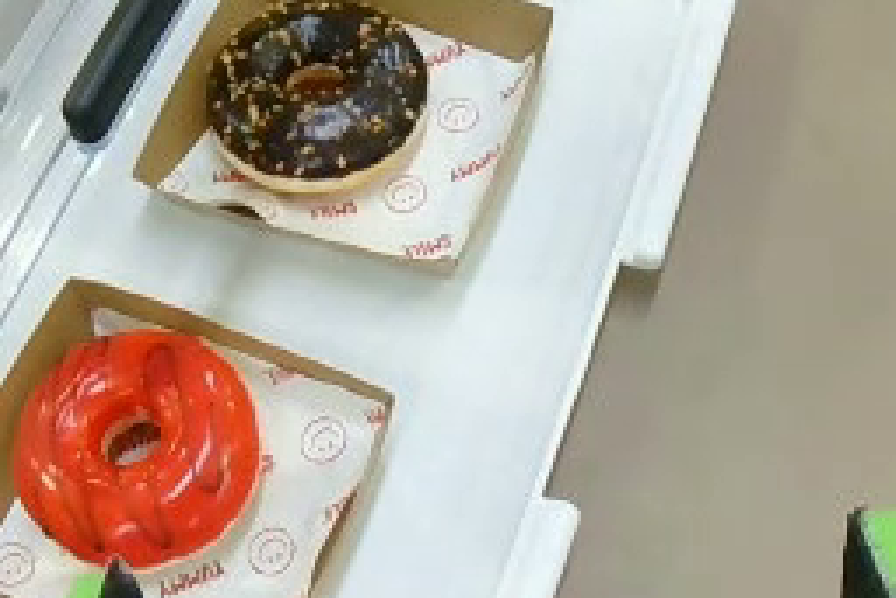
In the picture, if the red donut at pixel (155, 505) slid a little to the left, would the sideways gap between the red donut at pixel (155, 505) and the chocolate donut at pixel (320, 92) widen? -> yes
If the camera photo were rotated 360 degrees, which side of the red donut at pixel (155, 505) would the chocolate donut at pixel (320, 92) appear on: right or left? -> right
